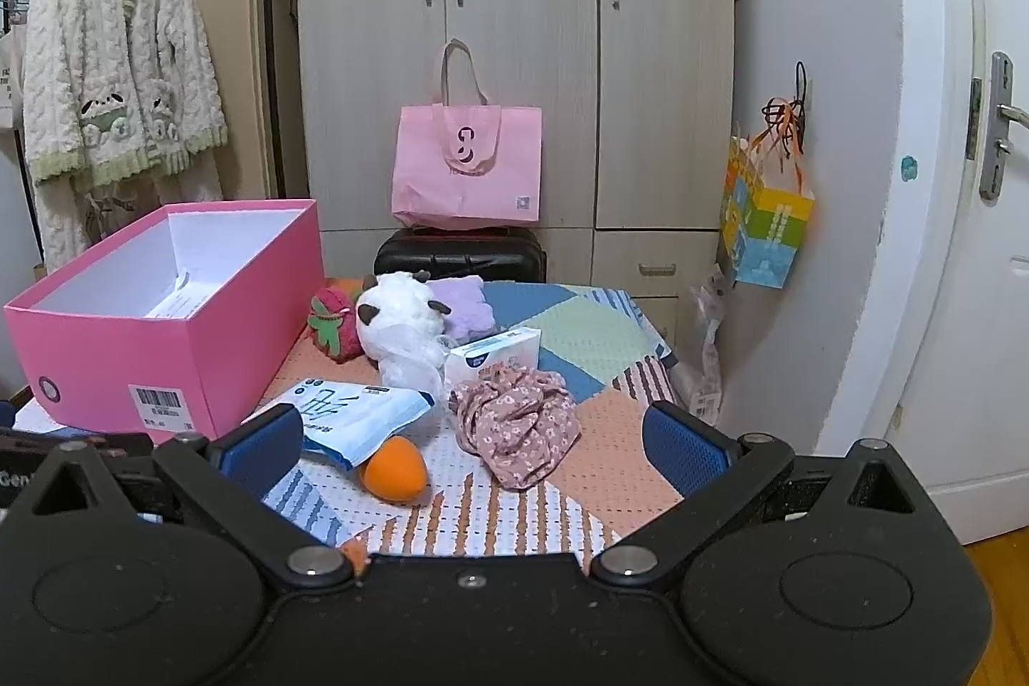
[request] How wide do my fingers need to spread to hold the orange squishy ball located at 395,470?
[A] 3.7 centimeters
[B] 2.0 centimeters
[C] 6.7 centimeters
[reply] [A] 3.7 centimeters
